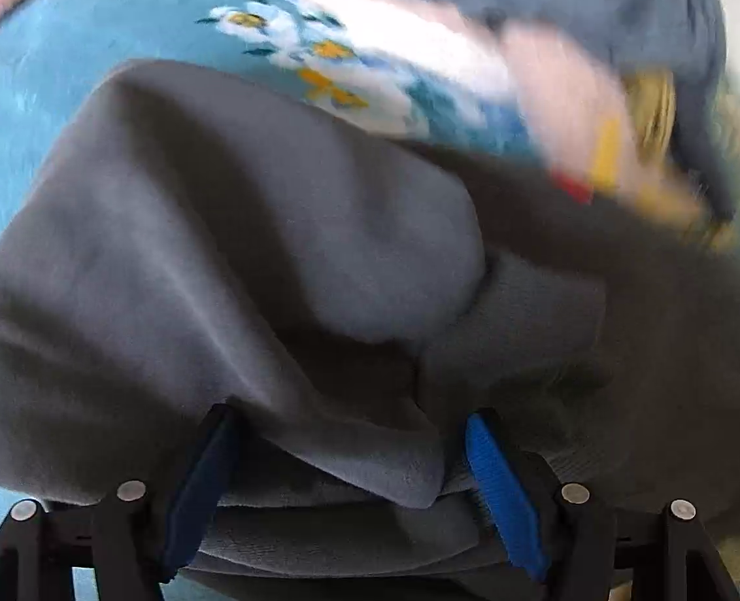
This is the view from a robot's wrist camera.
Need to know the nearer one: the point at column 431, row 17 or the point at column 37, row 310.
the point at column 37, row 310
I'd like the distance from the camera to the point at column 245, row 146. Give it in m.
0.114 meters
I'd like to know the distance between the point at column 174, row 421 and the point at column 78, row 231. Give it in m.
0.066 meters
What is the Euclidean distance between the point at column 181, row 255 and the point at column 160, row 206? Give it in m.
0.016 meters
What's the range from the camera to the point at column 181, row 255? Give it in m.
0.100 meters
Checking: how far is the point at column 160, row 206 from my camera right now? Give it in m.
0.100 meters
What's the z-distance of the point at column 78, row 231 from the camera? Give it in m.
0.098 meters
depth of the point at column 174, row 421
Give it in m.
0.103 meters
